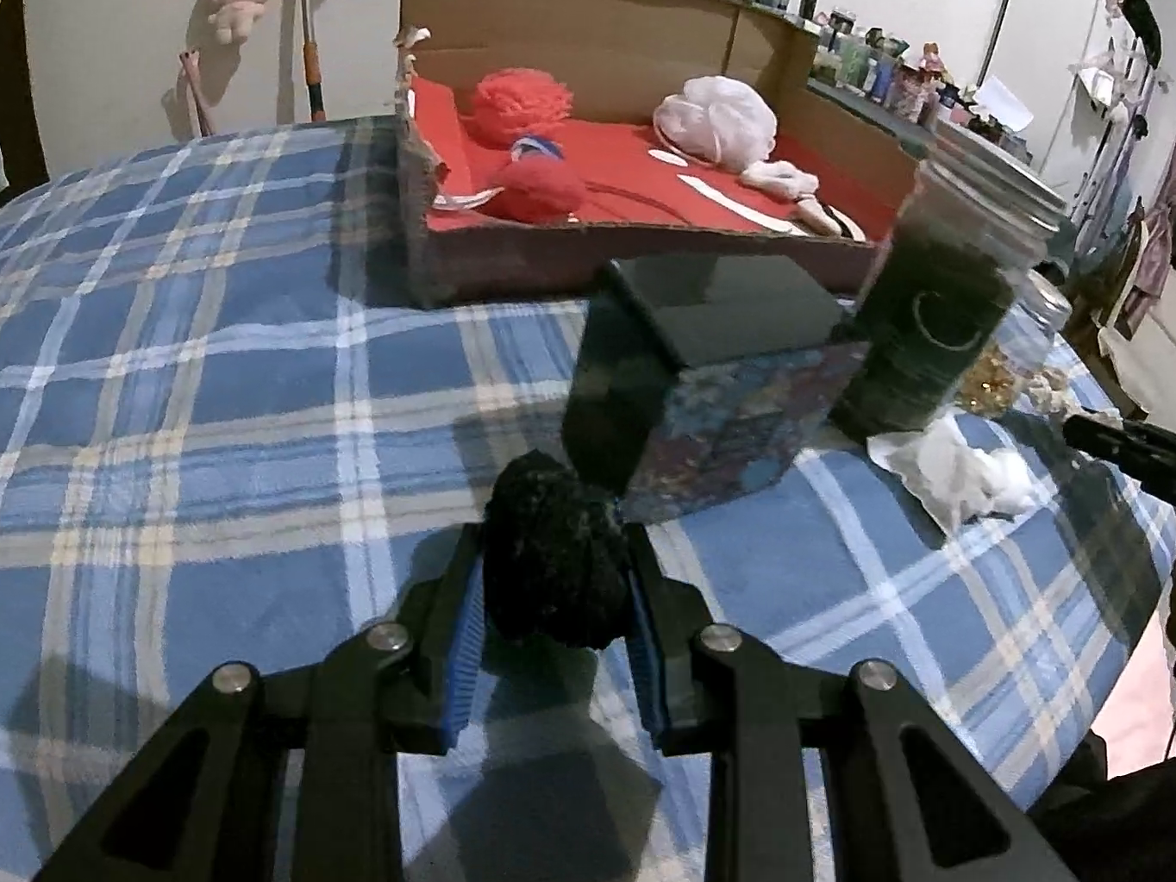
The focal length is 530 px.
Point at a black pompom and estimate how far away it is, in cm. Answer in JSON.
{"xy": [556, 558], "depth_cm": 9.7}
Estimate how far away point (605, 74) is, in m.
0.378
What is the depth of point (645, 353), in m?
0.112
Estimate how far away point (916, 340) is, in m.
0.154
